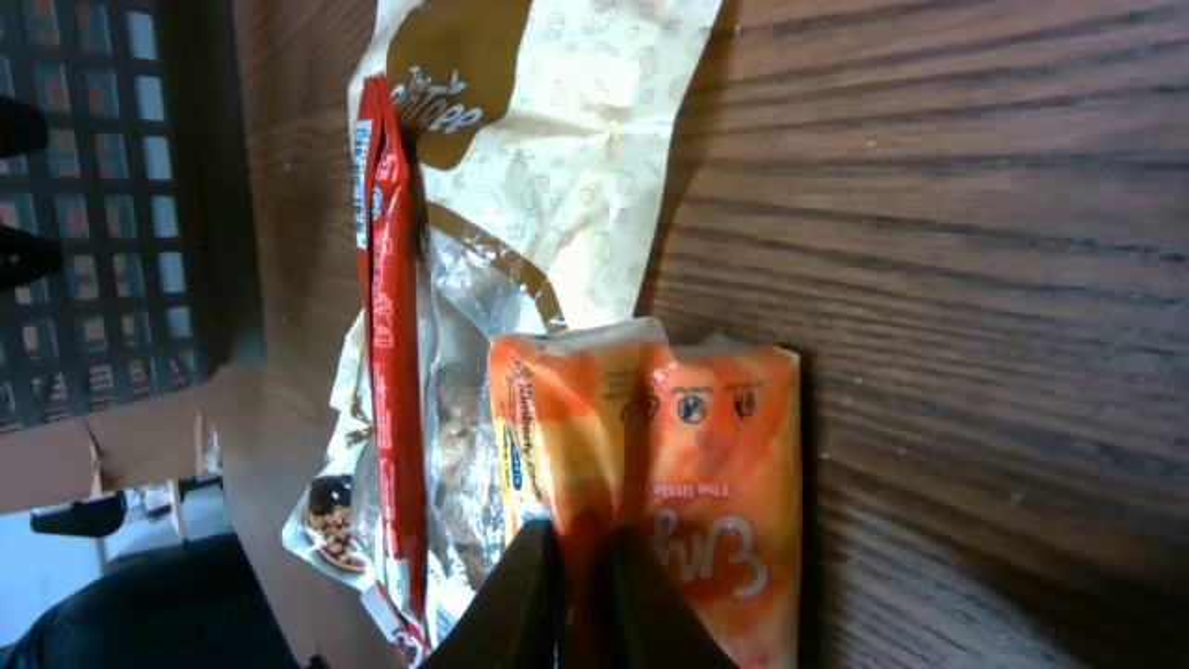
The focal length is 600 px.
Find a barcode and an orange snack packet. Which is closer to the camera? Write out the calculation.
Barcode: pixel (361, 140), depth ≈ 15.5 cm
Orange snack packet: pixel (651, 428), depth ≈ 9.1 cm
Depths: 9.1 < 15.5
Answer: orange snack packet
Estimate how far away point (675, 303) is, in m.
0.125
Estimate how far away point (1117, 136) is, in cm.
6.9
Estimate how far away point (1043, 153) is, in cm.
7.5
